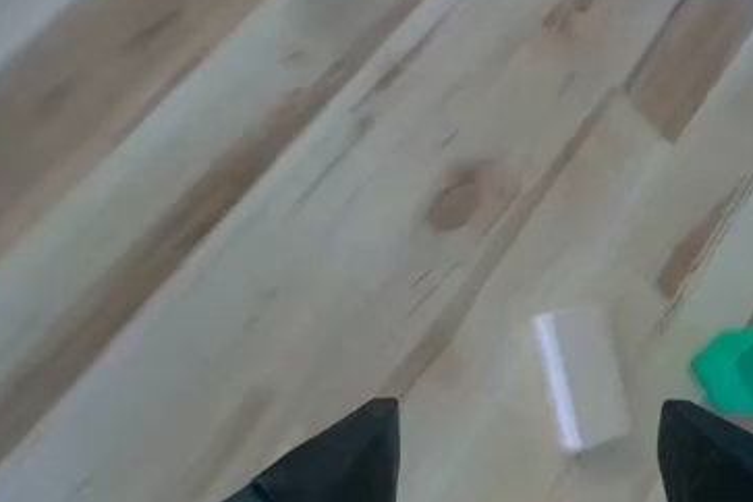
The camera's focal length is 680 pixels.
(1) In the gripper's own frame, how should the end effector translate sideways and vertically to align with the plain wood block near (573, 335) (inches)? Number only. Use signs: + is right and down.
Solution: 1.2, 2.1
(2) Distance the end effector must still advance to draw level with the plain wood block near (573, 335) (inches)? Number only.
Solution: 7.1
